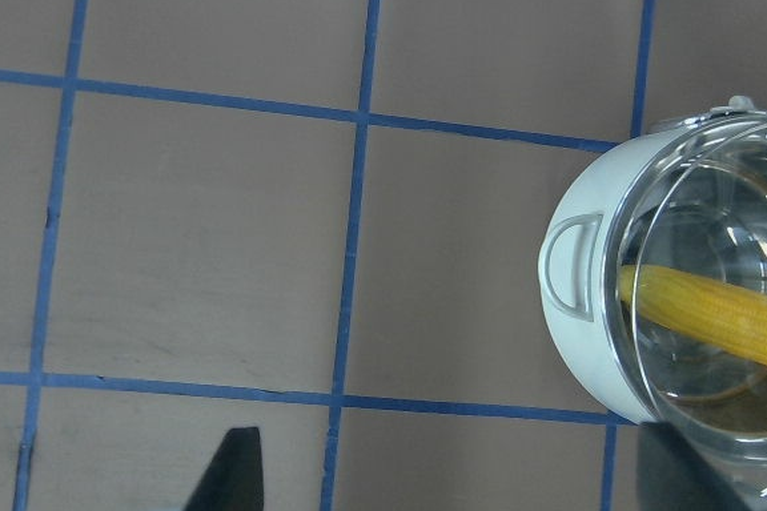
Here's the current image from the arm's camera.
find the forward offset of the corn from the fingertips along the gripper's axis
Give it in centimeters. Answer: 30 cm from the fingertips.
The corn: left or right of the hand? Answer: The corn? right.
